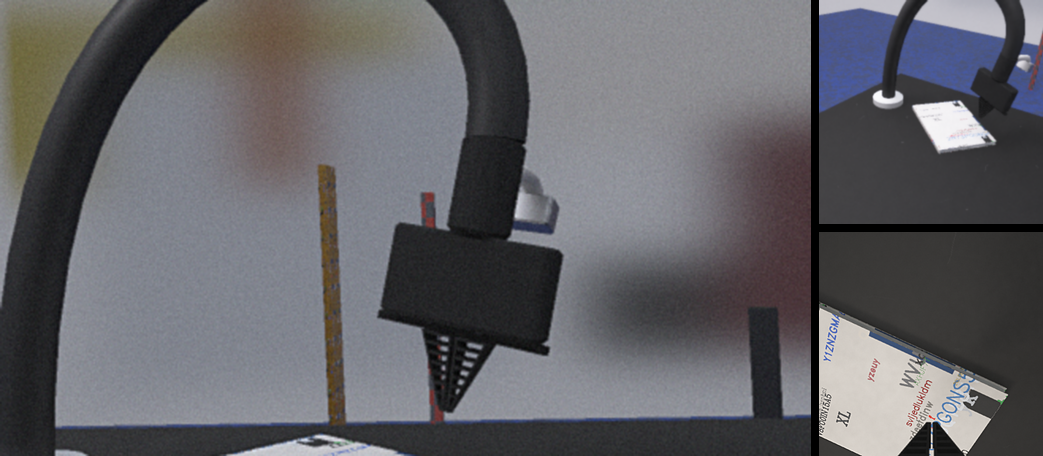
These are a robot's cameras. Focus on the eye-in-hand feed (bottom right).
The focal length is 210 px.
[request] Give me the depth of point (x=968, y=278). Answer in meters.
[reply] 0.157 m
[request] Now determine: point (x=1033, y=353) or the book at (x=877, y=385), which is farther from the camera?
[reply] the book at (x=877, y=385)
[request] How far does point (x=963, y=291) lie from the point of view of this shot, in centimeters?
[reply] 16.2 cm
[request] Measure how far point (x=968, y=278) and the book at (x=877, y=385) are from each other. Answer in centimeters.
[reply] 12.8 cm
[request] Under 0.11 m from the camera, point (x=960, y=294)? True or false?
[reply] false
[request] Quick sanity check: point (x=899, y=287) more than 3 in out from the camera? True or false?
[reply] true
